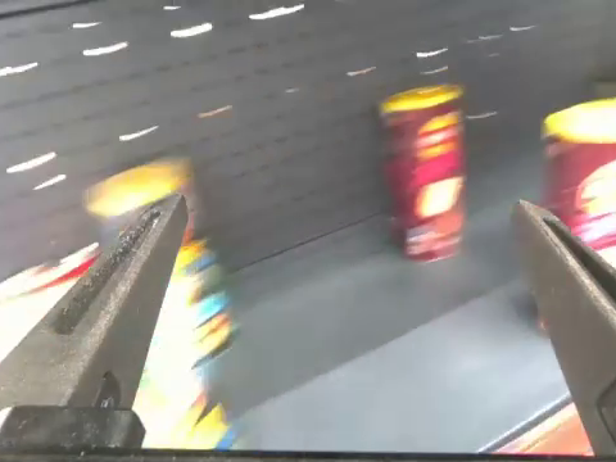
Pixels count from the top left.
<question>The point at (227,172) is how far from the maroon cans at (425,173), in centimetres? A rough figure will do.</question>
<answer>It's about 22cm.</answer>
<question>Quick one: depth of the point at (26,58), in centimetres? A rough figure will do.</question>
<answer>Roughly 35cm from the viewpoint.</answer>
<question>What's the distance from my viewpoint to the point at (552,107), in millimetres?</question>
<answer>630mm.</answer>
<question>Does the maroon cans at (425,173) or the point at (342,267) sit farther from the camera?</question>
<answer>The point at (342,267) is the more distant one.</answer>
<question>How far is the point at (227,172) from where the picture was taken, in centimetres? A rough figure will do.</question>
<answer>I'd say 45cm.</answer>
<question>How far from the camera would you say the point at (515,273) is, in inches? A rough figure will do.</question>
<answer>The point at (515,273) sits about 19in away.</answer>
